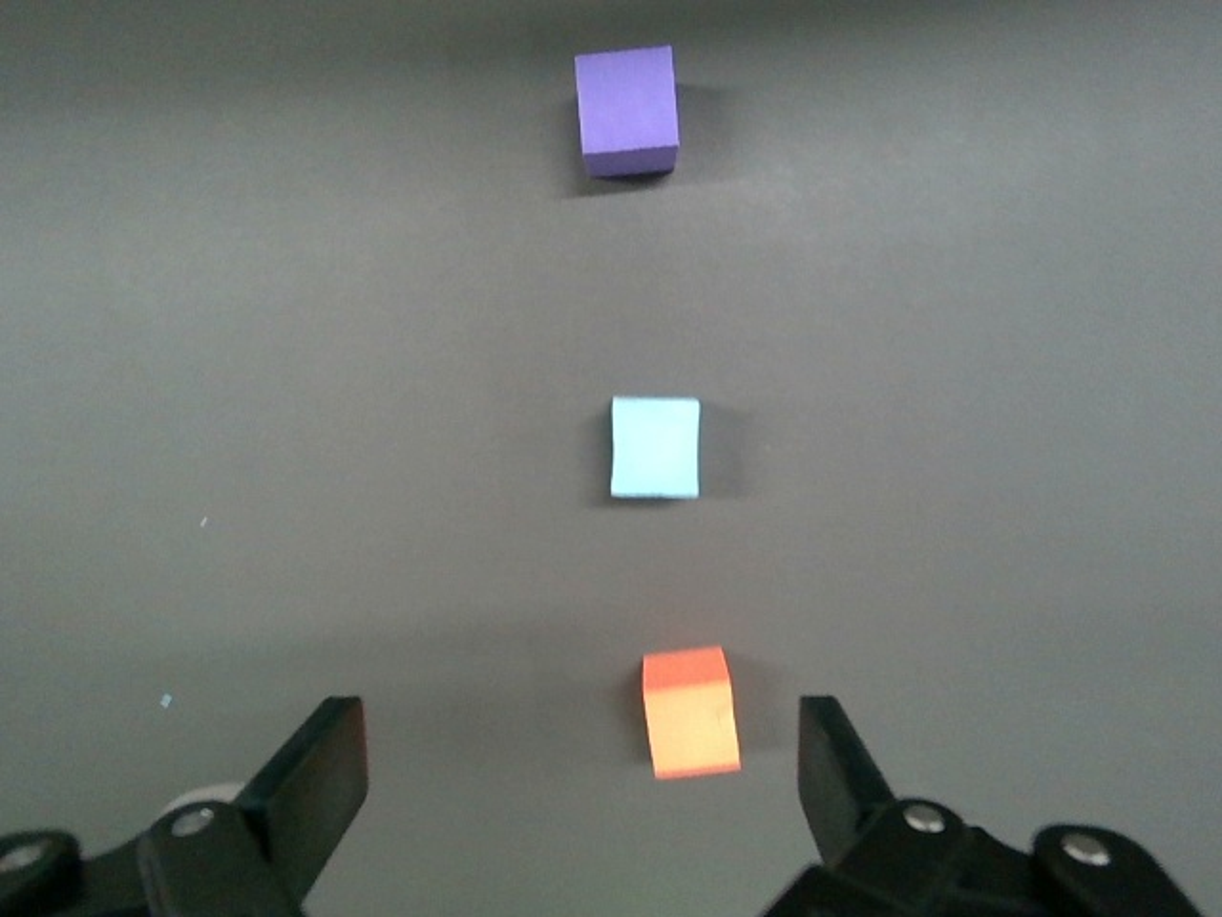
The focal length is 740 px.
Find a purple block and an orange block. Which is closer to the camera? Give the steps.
Purple block: pixel (625, 86), depth ≈ 46.1 cm
Orange block: pixel (690, 698), depth ≈ 51.3 cm
Compare the depths: 46.1 < 51.3
Answer: purple block
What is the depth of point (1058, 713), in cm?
56.3
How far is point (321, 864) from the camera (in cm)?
13.1
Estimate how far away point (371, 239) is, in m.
0.533
